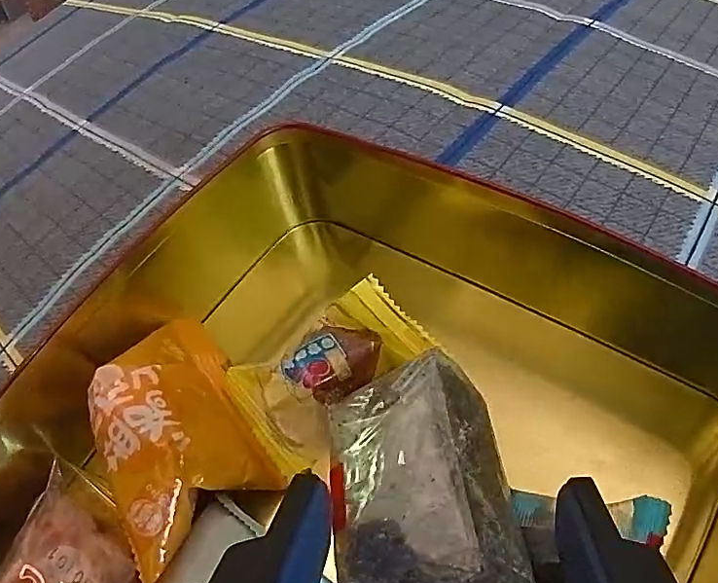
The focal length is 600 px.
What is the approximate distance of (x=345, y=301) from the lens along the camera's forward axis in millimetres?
182

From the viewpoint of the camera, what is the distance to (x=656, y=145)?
23.5 cm

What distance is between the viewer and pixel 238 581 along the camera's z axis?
3.20 inches

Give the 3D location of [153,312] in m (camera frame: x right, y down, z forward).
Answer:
(-0.066, 0.006, 0.184)

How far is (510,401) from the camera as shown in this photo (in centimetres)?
17.3

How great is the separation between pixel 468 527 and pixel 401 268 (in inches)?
4.35

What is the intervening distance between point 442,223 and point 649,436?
0.09 meters

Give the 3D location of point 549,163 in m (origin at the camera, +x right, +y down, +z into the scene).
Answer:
(0.077, -0.054, 0.234)

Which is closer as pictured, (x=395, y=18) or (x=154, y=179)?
(x=154, y=179)

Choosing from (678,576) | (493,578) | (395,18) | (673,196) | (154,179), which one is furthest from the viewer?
(395,18)

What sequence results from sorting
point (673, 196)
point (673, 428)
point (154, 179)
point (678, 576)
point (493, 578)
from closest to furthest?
point (493, 578) < point (678, 576) < point (673, 428) < point (673, 196) < point (154, 179)

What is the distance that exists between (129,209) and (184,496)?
0.16m

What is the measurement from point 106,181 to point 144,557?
0.648ft

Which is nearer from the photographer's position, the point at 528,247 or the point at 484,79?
the point at 528,247

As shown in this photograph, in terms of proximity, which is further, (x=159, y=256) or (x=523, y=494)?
(x=159, y=256)

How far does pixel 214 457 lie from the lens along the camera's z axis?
149 mm

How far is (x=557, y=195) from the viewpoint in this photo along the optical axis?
0.729ft

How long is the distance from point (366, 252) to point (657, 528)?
13.4 centimetres

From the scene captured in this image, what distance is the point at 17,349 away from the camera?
219 mm

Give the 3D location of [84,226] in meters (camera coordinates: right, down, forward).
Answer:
(-0.128, -0.031, 0.256)

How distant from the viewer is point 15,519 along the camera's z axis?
6.21 inches

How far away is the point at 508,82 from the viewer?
0.27m

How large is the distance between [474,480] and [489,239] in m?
0.08
